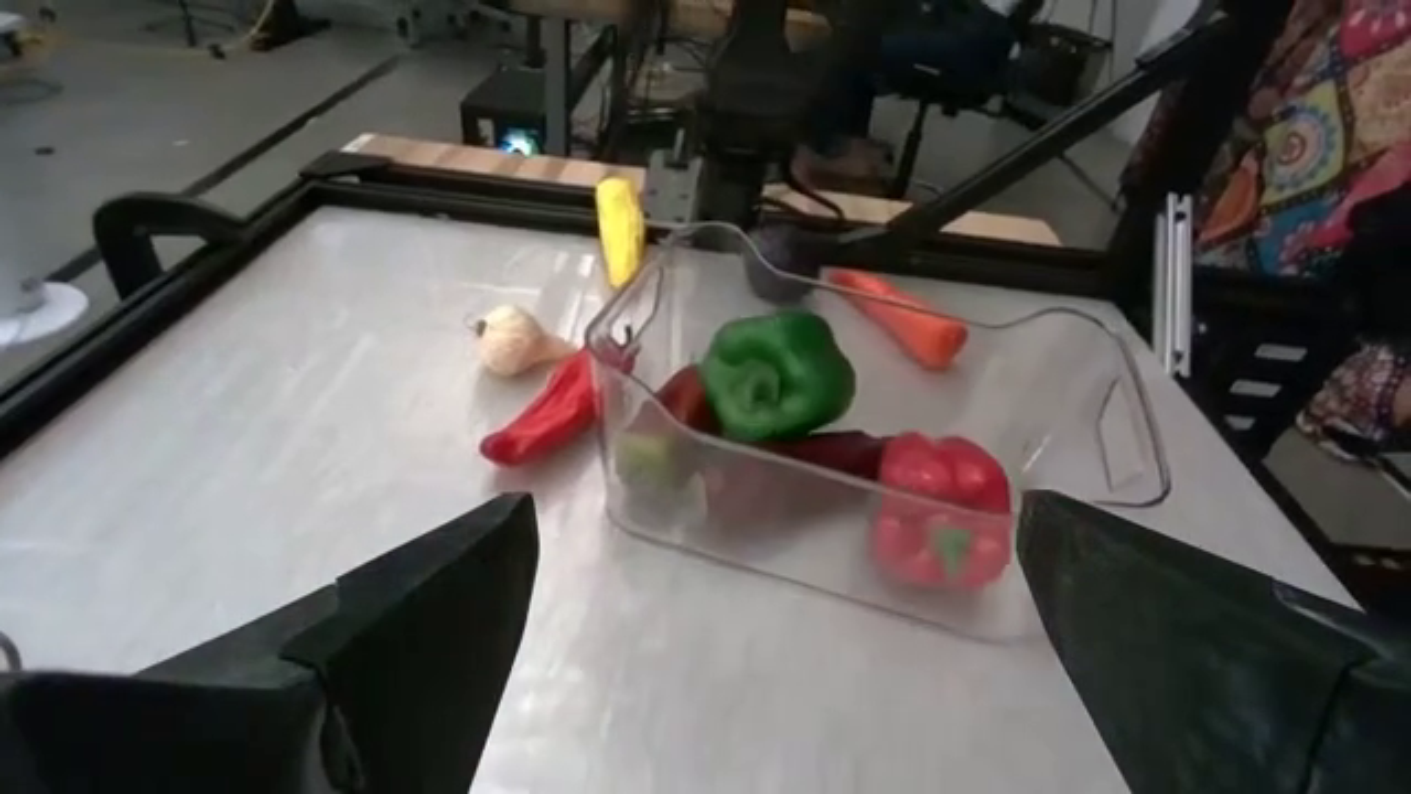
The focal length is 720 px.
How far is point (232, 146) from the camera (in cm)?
273.9
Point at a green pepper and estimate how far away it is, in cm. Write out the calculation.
Location: (777, 367)
Edge pixels: (705, 389), (849, 363)
Span in pixels = √((849 - 705)² + (389 - 363)²) = 146 px
Physical span ≈ 7.8 cm
Distance from the camera = focal length × physical span / span in pixels = 720 × 7.8 / 146 = 38.5 cm
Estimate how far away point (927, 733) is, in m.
0.30
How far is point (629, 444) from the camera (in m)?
0.33
